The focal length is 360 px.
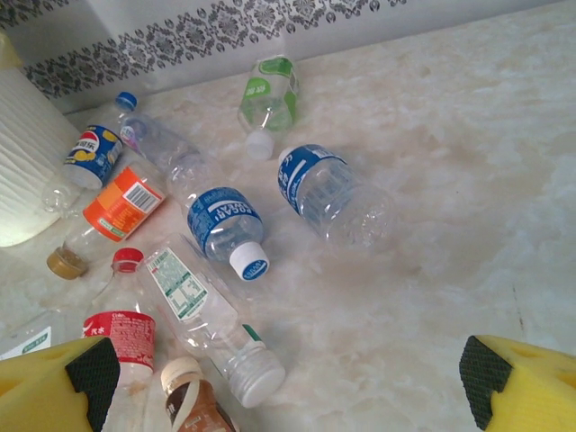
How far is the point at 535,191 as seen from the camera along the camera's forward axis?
11.56 inches

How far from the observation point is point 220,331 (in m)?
0.275

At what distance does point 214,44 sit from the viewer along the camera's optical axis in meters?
0.551

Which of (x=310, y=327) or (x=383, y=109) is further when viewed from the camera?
(x=383, y=109)

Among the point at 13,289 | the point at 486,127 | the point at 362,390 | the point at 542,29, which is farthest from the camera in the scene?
the point at 13,289

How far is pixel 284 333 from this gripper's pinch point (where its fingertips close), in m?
0.219

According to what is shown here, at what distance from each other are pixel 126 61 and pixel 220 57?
0.579 ft

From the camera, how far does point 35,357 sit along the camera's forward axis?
7.7 centimetres

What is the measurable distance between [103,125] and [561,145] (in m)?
0.608

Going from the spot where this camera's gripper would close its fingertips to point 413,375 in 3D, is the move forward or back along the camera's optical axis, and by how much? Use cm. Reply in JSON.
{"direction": "forward", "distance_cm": 15.8}

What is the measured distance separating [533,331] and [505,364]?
21.0 centimetres

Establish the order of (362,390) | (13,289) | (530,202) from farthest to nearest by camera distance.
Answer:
(13,289) > (530,202) > (362,390)

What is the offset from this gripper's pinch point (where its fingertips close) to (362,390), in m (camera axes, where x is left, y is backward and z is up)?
(-0.054, -0.165, -0.090)

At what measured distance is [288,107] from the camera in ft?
1.402

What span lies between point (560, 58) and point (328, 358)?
0.380 m

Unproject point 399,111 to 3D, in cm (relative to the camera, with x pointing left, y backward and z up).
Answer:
(-12.6, -40.0, 12.3)

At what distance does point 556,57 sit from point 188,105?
489 millimetres

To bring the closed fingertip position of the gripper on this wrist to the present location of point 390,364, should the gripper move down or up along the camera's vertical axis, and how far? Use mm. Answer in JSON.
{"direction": "down", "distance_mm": 72}

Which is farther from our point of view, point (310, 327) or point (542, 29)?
point (542, 29)

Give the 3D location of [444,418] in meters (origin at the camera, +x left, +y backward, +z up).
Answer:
(-0.103, -0.232, -0.132)

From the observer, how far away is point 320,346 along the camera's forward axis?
0.287m

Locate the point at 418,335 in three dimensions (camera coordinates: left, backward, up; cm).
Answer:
(-9.8, -26.6, -8.7)

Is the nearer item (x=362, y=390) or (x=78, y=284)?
(x=362, y=390)

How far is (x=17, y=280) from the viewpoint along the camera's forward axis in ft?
1.579

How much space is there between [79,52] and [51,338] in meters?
0.512

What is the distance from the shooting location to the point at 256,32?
52.3 centimetres

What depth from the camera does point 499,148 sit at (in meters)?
0.328
